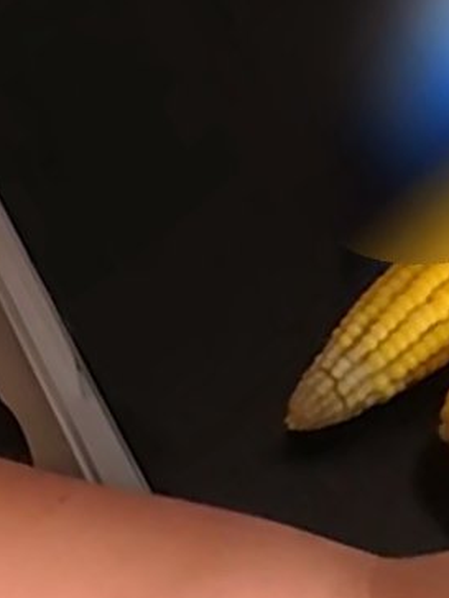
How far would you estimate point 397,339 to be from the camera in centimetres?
32.3

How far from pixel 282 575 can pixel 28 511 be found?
57 mm

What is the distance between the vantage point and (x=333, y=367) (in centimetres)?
32.4

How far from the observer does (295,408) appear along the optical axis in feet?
1.063

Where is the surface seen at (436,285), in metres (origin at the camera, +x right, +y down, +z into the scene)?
(0.071, -0.004, 0.329)

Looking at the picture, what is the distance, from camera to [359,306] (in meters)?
0.331

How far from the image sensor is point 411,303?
327mm

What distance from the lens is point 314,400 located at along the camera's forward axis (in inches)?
12.69

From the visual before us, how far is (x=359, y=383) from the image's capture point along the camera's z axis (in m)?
0.322

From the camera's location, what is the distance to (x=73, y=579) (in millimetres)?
189

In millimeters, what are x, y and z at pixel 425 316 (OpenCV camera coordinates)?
(67, 6, 326)

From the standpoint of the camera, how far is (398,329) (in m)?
0.325

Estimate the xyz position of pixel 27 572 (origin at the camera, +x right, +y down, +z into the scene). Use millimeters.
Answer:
(-41, 56, 191)
